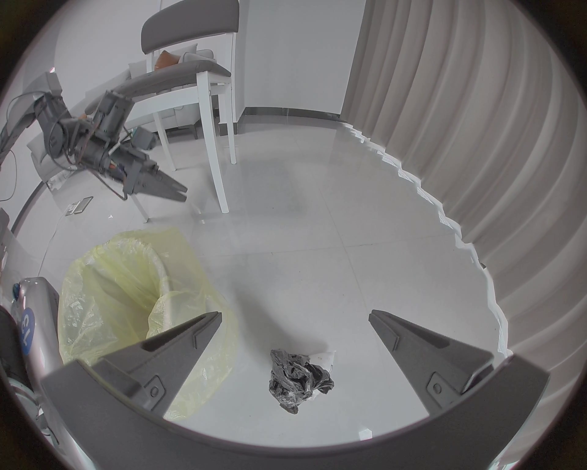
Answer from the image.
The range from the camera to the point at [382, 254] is 48.2 cm.
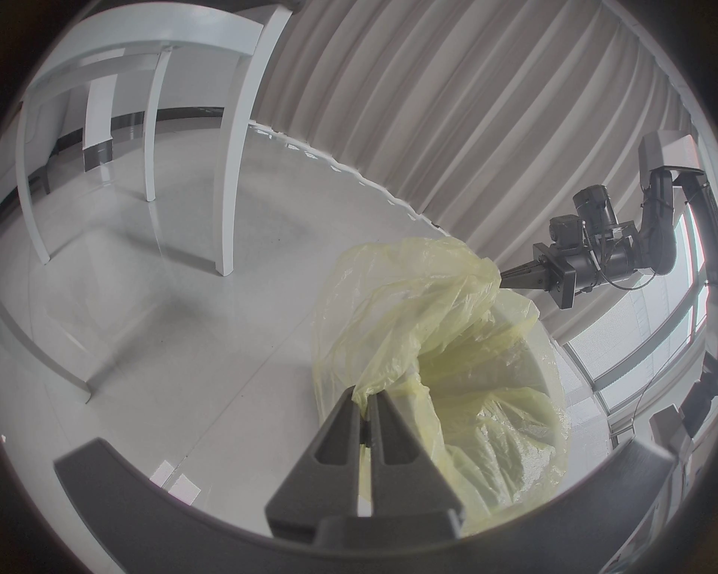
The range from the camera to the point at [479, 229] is 105.1 cm.
